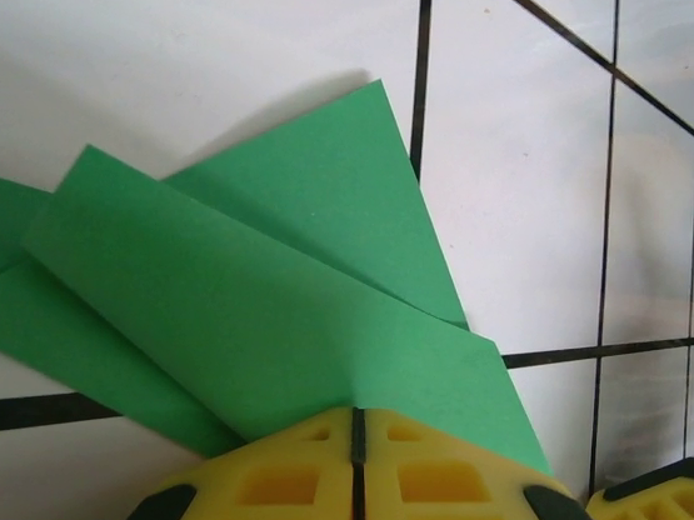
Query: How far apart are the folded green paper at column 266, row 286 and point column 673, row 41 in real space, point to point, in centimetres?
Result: About 23.0 cm
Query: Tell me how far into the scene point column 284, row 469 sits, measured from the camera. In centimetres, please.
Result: About 7.1 cm
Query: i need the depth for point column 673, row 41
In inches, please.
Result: About 8.4 in
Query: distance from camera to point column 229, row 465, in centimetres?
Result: About 6.9 cm
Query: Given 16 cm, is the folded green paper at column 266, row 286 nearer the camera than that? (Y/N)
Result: Y
